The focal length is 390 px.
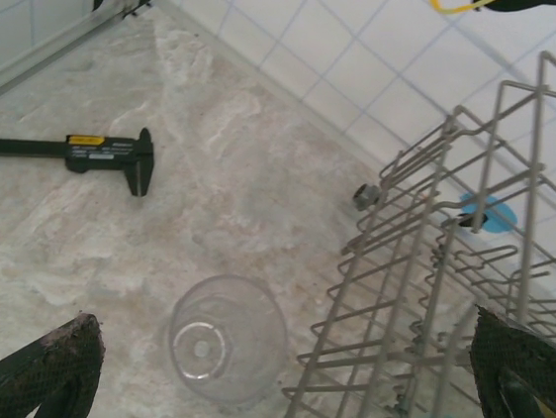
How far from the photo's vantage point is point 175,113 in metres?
0.426

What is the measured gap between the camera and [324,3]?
43.2 centimetres

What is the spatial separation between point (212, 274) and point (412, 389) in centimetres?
23.6

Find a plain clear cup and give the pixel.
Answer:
(227, 343)

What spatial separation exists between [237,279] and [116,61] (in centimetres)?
27.1

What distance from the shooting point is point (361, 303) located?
0.426m

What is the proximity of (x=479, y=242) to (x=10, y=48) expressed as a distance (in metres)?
0.644

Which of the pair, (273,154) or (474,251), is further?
(474,251)

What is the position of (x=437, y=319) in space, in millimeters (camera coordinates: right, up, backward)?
(191, -132, -463)

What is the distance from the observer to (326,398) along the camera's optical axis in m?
0.365

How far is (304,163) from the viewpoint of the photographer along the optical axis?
1.559 feet

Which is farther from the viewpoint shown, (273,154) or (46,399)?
(273,154)

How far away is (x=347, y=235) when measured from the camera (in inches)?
18.04

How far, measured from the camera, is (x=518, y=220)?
536mm

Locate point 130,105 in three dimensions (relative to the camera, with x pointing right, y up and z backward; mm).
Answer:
(-156, 109, -405)

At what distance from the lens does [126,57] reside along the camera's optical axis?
1.405 ft

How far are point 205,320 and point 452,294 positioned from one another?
0.321 meters

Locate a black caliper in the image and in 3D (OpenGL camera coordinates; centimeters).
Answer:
[76,148], at (-18.0, 5.4, -34.6)

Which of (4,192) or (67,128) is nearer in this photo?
(4,192)
